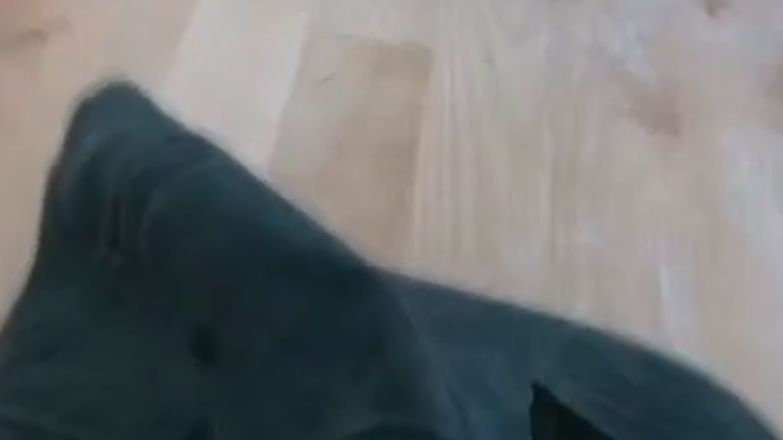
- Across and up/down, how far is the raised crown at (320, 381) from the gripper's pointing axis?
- Left by 0.2 inches, down by 1.0 inches
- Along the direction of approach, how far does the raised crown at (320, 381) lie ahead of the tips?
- 2.1 inches
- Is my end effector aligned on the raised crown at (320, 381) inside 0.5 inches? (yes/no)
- No
